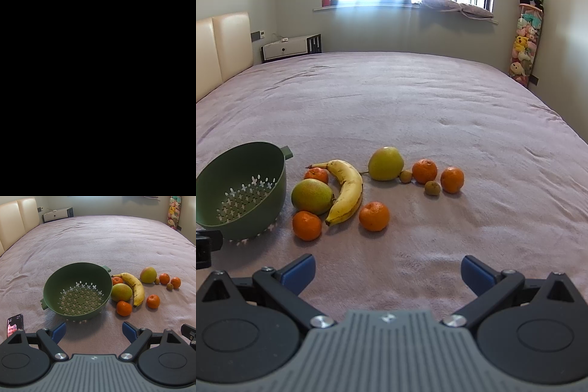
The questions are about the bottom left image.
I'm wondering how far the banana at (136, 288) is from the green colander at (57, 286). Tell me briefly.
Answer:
26.1 centimeters
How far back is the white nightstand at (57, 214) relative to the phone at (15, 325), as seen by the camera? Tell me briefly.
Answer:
123.3 centimeters more distance.
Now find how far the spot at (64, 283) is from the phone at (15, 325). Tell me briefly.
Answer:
roughly 23.1 centimeters
